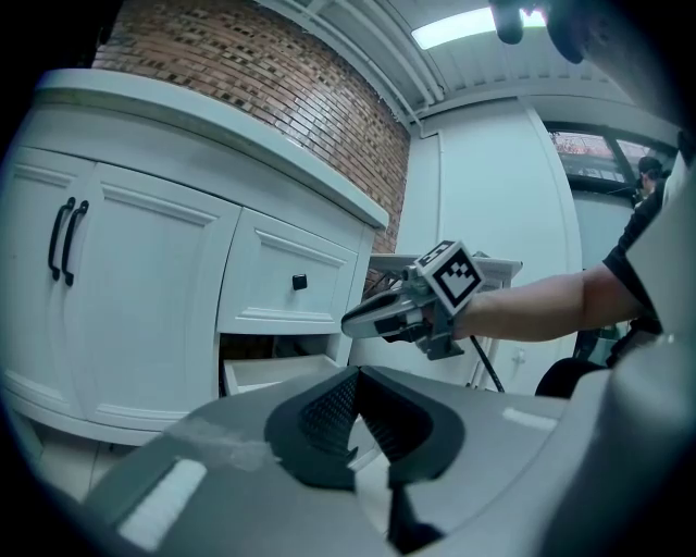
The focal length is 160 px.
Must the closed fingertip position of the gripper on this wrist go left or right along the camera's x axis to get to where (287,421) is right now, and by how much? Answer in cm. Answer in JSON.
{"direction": "left", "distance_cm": 2.9}

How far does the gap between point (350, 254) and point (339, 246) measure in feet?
0.128

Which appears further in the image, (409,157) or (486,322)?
(409,157)

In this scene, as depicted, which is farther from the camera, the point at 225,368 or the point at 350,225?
the point at 350,225

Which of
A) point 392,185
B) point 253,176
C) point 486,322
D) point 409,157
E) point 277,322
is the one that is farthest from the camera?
point 409,157

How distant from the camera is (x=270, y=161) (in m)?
0.245

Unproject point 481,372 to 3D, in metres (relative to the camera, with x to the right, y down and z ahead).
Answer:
(0.494, 0.347, 0.471)

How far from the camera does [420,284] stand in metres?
0.203

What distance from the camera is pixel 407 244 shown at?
49.95 inches

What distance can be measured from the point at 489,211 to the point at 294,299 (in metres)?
1.325

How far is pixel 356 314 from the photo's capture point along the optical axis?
0.230 metres

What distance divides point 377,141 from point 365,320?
1.464 m

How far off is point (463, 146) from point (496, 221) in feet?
2.683

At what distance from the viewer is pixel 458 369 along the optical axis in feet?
1.703

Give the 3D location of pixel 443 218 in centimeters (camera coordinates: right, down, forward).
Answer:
(70.8, -47.3, 110.4)

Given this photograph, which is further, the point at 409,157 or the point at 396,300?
the point at 409,157

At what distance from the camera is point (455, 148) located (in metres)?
1.091

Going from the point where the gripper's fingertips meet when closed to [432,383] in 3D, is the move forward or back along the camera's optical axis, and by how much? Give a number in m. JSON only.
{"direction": "back", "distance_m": 0.037}

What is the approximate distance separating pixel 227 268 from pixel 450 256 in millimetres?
330

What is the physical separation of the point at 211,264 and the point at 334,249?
25.3cm

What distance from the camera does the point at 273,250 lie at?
29.3 centimetres

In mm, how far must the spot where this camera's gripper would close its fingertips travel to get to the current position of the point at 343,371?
18

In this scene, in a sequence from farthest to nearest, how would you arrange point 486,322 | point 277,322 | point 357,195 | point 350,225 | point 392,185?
point 392,185
point 350,225
point 357,195
point 277,322
point 486,322

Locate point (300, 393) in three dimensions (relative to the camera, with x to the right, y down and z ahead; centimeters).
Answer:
(-2.3, 5.2, 6.6)

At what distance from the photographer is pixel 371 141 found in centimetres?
102.7

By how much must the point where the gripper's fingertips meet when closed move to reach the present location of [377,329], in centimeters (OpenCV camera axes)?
(2.9, 1.0, 9.6)

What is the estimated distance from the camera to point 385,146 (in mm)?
1143
